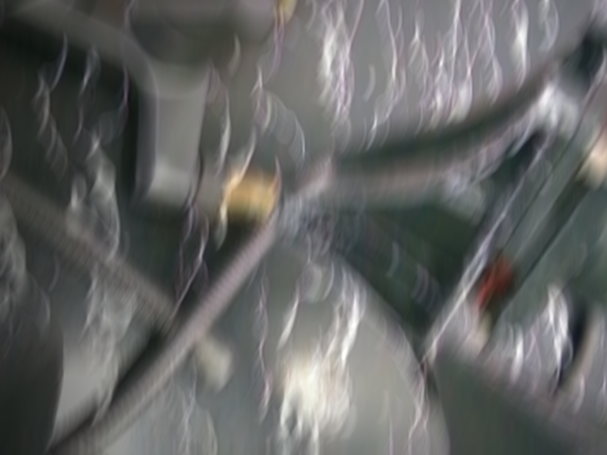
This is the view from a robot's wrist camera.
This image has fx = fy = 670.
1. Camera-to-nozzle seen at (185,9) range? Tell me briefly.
Close to 25.8 centimeters.
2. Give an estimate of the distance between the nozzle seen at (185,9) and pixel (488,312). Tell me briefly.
Roughly 15.9 centimeters in a straight line.
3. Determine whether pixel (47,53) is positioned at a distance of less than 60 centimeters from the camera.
yep
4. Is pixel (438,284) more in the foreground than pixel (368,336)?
yep
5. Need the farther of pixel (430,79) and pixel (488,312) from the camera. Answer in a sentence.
Pixel (430,79) is the farther one.
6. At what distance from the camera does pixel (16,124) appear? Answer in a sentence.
It's 33.6 centimeters away.
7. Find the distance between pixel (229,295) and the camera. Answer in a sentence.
It's roughly 34.6 centimeters from the lens.
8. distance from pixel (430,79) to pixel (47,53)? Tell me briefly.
27.0 centimeters or so.
